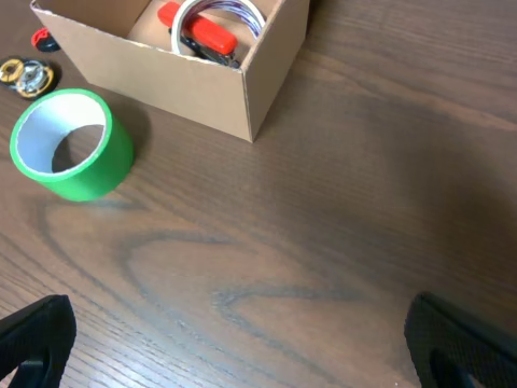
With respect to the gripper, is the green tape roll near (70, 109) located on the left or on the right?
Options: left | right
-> left
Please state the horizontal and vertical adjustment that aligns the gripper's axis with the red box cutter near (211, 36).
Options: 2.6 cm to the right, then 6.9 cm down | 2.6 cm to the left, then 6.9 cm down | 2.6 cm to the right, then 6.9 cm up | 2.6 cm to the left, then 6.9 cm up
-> 2.6 cm to the left, then 6.9 cm up
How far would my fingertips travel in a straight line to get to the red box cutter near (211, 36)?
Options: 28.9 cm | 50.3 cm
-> 28.9 cm
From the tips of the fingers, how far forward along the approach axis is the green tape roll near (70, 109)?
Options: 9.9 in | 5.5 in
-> 9.9 in
